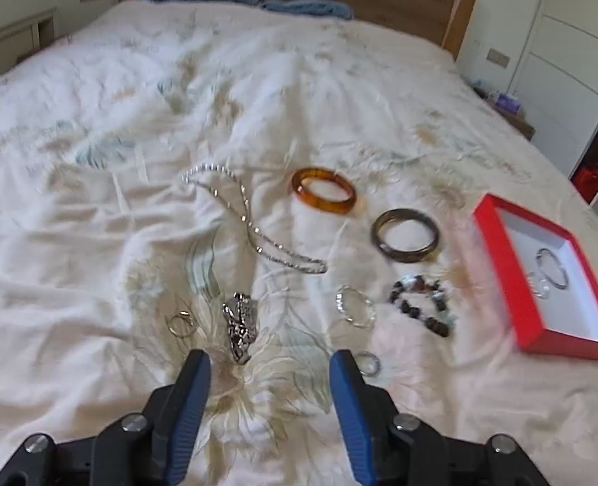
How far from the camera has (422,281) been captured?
0.31 meters

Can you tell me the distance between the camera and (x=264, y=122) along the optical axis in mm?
423

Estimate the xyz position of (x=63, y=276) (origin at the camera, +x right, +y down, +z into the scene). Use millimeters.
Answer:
(-183, 23, 219)

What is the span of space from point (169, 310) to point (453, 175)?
44.3cm

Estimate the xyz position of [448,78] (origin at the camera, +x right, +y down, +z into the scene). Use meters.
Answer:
(0.608, -0.666, 1.158)

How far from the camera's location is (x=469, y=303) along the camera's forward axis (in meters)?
0.31

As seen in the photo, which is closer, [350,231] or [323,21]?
[350,231]

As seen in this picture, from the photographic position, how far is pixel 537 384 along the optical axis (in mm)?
251

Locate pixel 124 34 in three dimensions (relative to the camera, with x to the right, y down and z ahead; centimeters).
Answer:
(-56.1, -72.1, 87.5)

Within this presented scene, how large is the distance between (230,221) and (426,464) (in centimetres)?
26.5

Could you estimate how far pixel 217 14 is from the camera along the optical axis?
1068 millimetres

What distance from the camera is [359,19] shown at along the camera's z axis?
1474 millimetres

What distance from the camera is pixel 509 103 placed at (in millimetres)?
1574

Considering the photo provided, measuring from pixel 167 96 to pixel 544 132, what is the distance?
6.386 feet

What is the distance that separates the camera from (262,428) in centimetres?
18.7

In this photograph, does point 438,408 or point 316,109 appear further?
point 316,109

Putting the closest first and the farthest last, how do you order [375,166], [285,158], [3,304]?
[3,304], [285,158], [375,166]

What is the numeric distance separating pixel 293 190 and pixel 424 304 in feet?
0.59

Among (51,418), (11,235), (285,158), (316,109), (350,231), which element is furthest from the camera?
(316,109)

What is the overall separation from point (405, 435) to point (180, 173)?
1.098 ft

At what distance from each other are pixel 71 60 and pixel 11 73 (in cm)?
20.7

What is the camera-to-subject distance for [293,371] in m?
0.22

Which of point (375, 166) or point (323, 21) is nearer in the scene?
point (375, 166)
